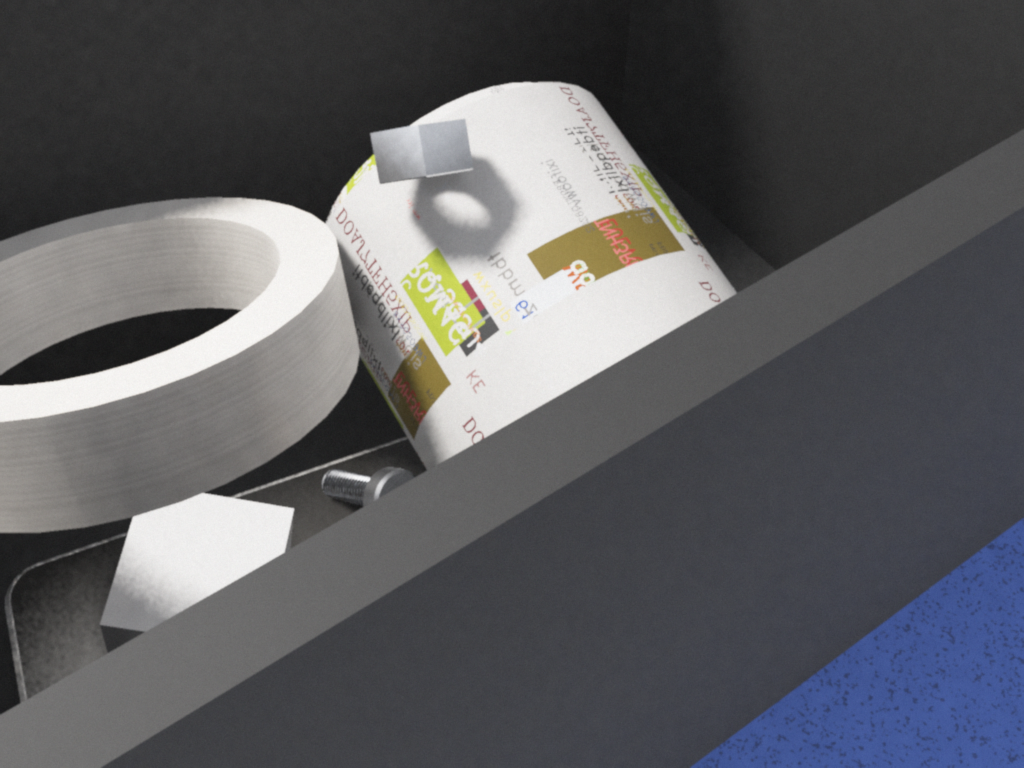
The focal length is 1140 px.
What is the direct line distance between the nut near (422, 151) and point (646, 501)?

10.6 cm

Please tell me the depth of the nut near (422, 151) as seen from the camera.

22.2 cm

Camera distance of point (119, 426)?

19.9 cm

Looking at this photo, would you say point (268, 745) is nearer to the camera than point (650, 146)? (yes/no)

yes

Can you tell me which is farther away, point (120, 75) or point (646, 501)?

point (120, 75)

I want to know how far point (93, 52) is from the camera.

26.8 cm

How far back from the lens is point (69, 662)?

28.0 cm

